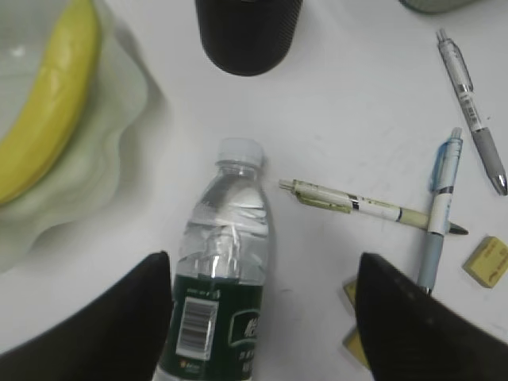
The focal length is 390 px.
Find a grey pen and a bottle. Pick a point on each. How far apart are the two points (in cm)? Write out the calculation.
Grey pen: pixel (448, 49), depth ≈ 32.3 cm
Bottle: pixel (221, 269), depth ≈ 23.5 cm
Offset across the image ≈ 24.0 cm
Depth offset = 32.3 - 23.5 = 8.8 cm
Distance = sqrt(offset across the image^2 + depth offset^2) = sqrt(24.0^2 + 8.8^2) = 25.6 cm
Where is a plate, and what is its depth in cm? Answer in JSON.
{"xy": [80, 184], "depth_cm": 29.2}
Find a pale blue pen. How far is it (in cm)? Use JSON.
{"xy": [448, 155], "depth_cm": 29.8}
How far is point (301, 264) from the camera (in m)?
0.291
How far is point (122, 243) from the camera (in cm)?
28.9
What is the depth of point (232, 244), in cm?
24.0
